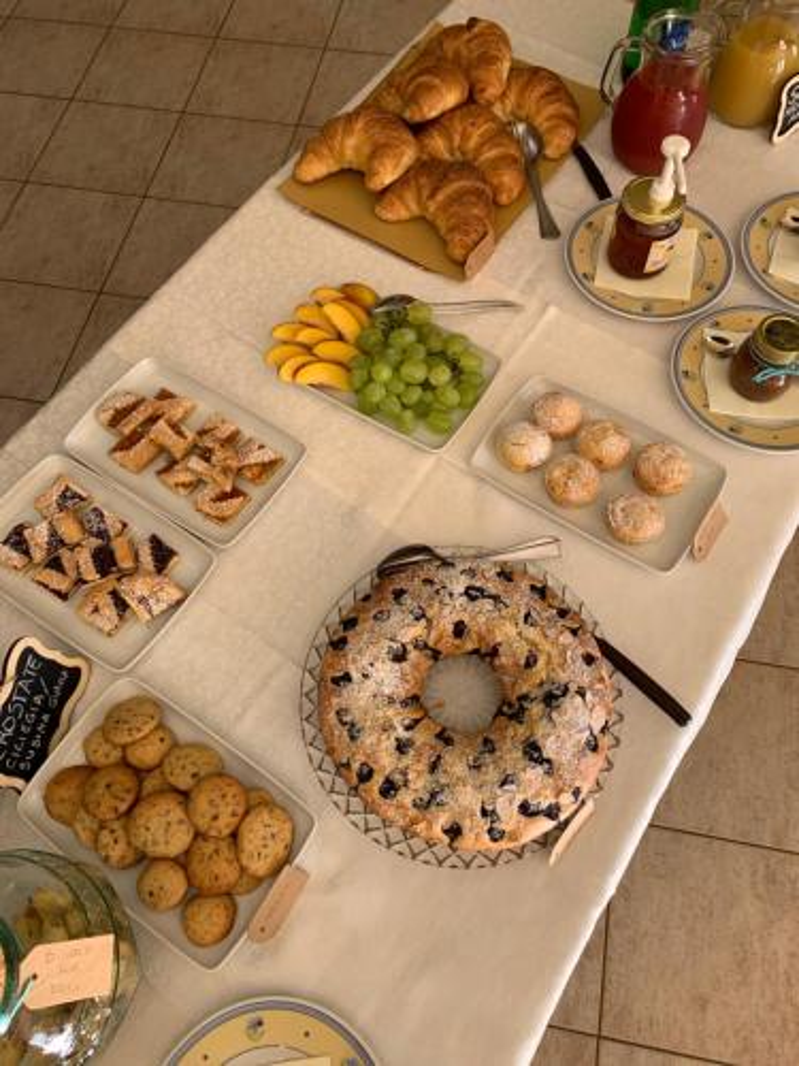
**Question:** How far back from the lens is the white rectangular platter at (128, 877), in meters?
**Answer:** 1.18

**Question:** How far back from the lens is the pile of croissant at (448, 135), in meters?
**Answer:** 1.58

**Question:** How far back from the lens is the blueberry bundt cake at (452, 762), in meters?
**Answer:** 1.15

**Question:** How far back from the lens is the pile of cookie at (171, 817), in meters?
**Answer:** 1.15

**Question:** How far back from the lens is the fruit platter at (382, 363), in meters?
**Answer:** 1.38

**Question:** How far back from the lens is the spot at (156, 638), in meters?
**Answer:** 1.28

